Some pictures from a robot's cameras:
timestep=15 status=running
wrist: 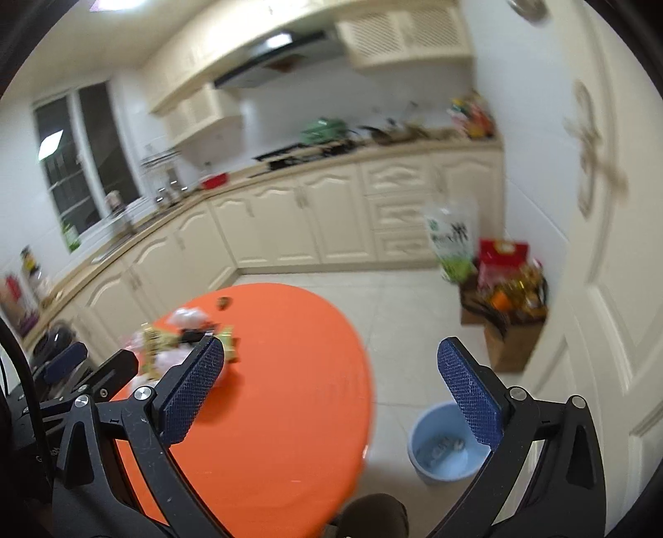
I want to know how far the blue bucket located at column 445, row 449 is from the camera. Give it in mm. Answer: around 623 mm
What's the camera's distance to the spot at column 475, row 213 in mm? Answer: around 1175 mm
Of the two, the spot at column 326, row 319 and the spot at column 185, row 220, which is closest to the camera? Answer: the spot at column 326, row 319
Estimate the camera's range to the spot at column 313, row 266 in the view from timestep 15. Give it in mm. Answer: around 1789 mm
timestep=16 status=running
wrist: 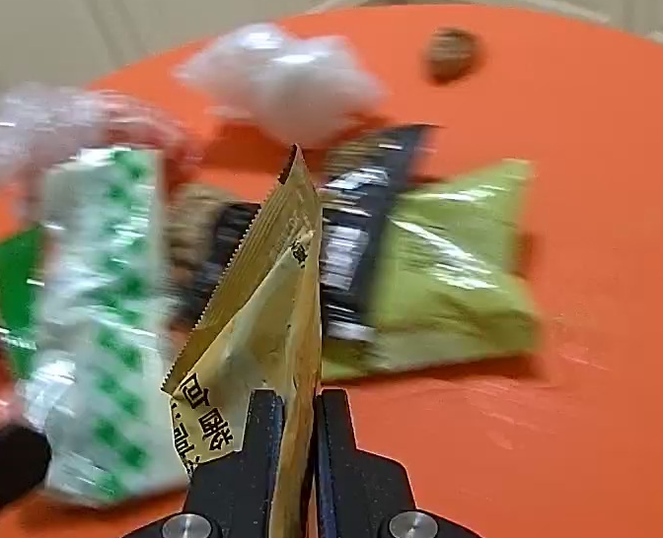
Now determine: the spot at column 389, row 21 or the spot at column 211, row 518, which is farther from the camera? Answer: the spot at column 389, row 21
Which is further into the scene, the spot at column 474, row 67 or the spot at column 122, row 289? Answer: the spot at column 474, row 67
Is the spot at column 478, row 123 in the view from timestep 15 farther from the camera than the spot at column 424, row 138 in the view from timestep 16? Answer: yes
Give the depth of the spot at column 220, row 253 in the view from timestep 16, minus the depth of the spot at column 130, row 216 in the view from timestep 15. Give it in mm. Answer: -1400 mm
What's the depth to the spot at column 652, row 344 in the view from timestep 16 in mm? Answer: around 159 mm
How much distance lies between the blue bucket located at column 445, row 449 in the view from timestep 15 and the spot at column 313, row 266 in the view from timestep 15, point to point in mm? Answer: around 1404 mm
